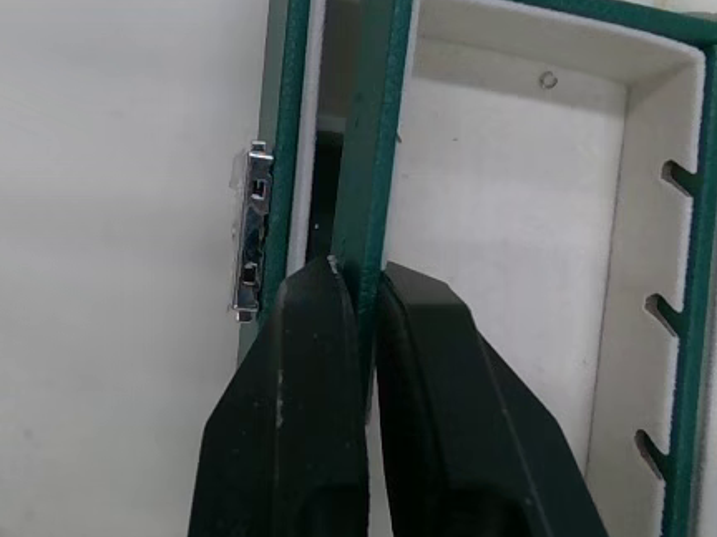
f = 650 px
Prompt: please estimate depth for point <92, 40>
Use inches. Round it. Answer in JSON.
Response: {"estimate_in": 6}

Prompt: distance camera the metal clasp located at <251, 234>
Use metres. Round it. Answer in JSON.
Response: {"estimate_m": 0.11}

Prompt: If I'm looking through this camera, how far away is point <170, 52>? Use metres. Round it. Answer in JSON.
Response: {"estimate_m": 0.15}

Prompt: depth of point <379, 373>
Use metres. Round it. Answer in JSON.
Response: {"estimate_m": 0.09}

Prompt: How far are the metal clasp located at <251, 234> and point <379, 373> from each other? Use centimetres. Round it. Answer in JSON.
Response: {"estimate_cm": 4}

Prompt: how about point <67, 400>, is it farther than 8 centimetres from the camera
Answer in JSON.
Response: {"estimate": true}

